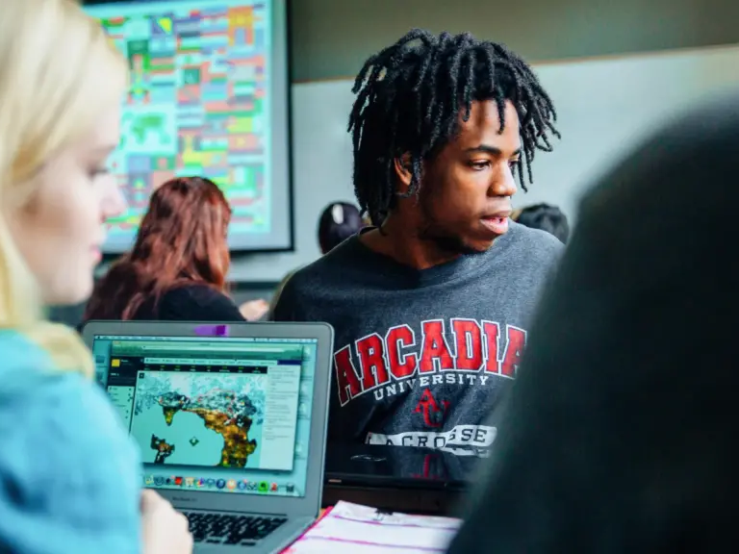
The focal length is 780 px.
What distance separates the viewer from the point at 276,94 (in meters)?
3.35

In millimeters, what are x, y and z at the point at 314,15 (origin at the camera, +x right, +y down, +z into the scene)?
(-248, -1169, 3467)

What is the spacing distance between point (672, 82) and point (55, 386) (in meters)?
3.00

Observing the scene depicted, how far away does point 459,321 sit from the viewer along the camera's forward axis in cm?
140

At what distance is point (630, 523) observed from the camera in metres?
0.32

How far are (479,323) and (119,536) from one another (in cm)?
96

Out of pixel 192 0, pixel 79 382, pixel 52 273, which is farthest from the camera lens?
pixel 192 0

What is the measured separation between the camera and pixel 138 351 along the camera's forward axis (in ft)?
3.41

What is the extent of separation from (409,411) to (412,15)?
2.43 meters

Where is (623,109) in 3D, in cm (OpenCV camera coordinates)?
(100, -66, 312)

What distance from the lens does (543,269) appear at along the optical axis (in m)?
1.50

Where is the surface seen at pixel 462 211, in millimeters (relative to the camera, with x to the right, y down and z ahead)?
(167, -119, 1413)

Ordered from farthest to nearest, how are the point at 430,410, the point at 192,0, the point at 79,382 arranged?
the point at 192,0 → the point at 430,410 → the point at 79,382

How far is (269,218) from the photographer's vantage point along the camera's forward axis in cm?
341

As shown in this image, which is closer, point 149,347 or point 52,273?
point 52,273

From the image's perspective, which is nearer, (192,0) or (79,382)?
(79,382)

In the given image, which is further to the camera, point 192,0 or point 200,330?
point 192,0

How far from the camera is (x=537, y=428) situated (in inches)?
13.3

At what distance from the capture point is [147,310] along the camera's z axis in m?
2.17

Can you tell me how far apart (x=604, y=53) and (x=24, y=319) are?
9.88 feet

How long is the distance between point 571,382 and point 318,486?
64cm

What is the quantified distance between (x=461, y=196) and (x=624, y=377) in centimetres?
111

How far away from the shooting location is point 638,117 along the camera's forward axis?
3075mm
